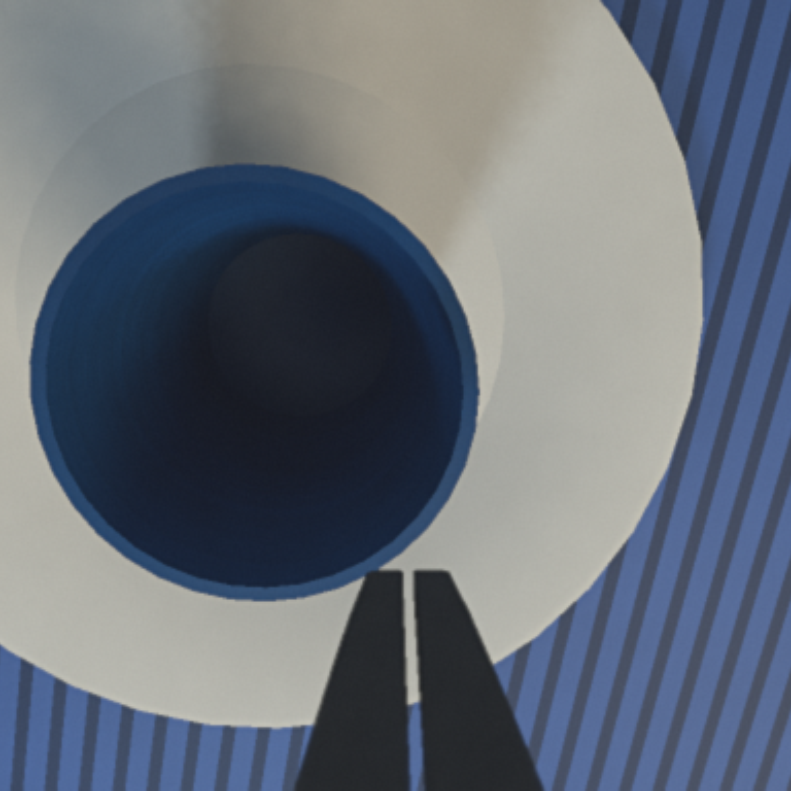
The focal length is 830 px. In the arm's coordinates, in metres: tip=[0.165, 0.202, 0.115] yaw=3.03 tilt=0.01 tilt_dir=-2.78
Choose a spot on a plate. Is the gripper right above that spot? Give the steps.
Plate: at (361, 104)
Spot straight below the gripper: (402, 498)
Offset right in the image ≈ -0.009 m
Offset up in the image ≈ 0.084 m
Image right, in the arm's axes = (cos(yaw), sin(yaw)) = (cos(3.03), sin(3.03)) = (-0.994, 0.111)
Image up, in the arm's axes = (-sin(yaw), cos(yaw)) = (-0.111, -0.994)
Move = offset right × image right + offset up × image up = -0.009 × (-0.994, 0.111) + 0.084 × (-0.111, -0.994) = (0.000, -0.084) m
New position = tip + move = (0.165, 0.202) + (0.000, -0.084) = (0.165, 0.118) m
Distance to move = √(0.000² + (-0.084)²) = 0.084 m
Lined up (within 0.02 m)? 0.084 ≥ 0.02, so no
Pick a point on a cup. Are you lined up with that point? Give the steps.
Cup: at (254, 382)
Spot straight below the gripper: (402, 498)
Offset right in the image ≈ -0.041 m
Offset up in the image ≈ 0.008 m
Image right, in the arm's axes = (cos(yaw), sin(yaw)) = (cos(3.03), sin(3.03)) = (-0.994, 0.111)
Image up, in the arm's axes = (-sin(yaw), cos(yaw)) = (-0.111, -0.994)
Move = offset right × image right + offset up × image up = -0.041 × (-0.994, 0.111) + 0.008 × (-0.111, -0.994) = (0.040, -0.013) m
New position = tip + move = (0.165, 0.202) + (0.040, -0.013) = (0.205, 0.189) m
Distance to move = √(0.040² + (-0.013)²) = 0.042 m
Lined up (within 0.02 m)? 0.042 ≥ 0.02, so no
